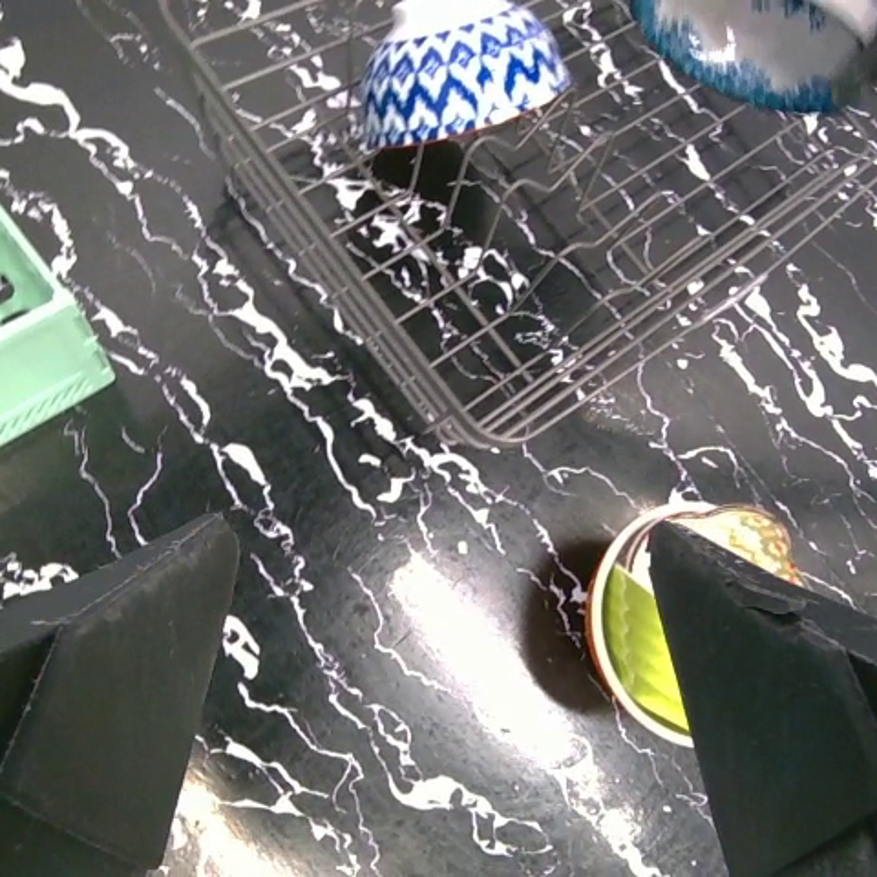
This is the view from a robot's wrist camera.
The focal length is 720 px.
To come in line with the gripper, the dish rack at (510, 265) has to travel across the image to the left.
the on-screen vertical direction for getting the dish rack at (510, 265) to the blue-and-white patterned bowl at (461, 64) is up
